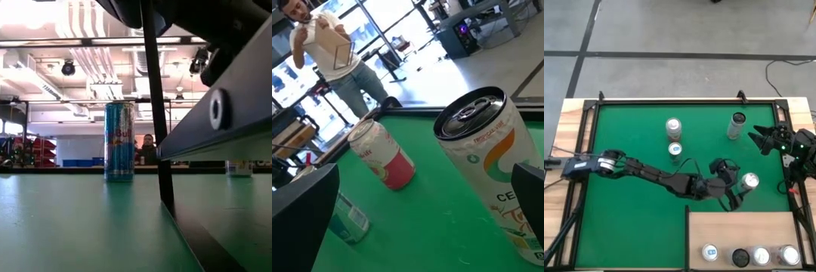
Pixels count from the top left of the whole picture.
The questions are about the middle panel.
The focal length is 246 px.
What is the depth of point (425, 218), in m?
0.359
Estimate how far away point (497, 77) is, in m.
2.358
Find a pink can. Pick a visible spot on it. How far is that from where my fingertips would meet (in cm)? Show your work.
Where the fingertips would meet: at (432, 178), depth ≈ 10.9 cm
Pink can: at (383, 158), depth ≈ 40.4 cm
Forward = object depth - fingertip depth = 40.4 - 10.9 = 29.5 cm
Right of the fingertips ≈ -5.2 cm
Down from the fingertips ≈ 1.7 cm
Distance = √(forward² + right² + down²) = √(29.5² + (-5.2)² + 1.7²) = 30.0 cm
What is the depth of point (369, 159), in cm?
40.3
